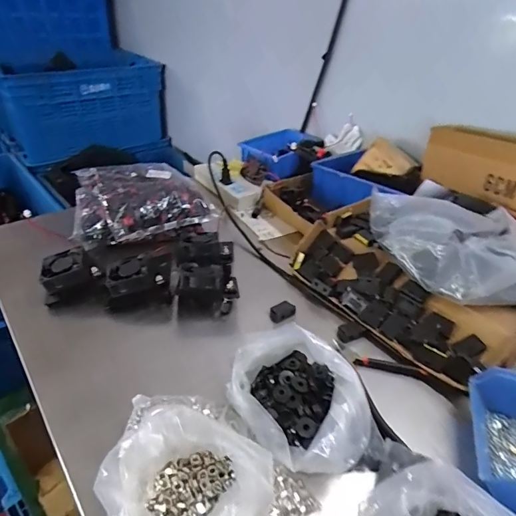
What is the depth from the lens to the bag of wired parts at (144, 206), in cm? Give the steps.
Edges: (71, 235), (217, 212)
Physical span across the view ≈ 26.8 cm
Span in pixels = √((217 − 71)² + (235 − 212)²) = 148 px
Focal length ≈ 370 px
Distance from the camera = focal length × physical span / span in pixels = 370 × 26.8 / 148 = 67.0 cm
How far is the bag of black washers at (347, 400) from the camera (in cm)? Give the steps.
Edges: (227, 398), (367, 398)
Physical span across the view ≈ 13.9 cm
Span in pixels = 367 − 227 = 140 px
Distance from the camera = focal length × physical span / span in pixels = 370 × 13.9 / 140 = 36.7 cm
